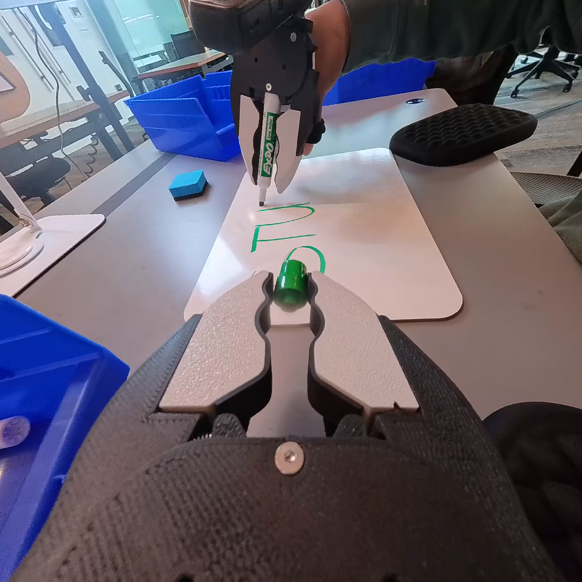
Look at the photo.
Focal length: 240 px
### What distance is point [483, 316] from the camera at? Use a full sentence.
From where the picture was taken, point [483, 316] is about 173 mm away.

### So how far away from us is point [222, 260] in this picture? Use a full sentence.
The depth of point [222, 260] is 267 mm.

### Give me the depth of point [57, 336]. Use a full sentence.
Point [57, 336] sits 132 mm from the camera.

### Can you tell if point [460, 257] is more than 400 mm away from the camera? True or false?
false

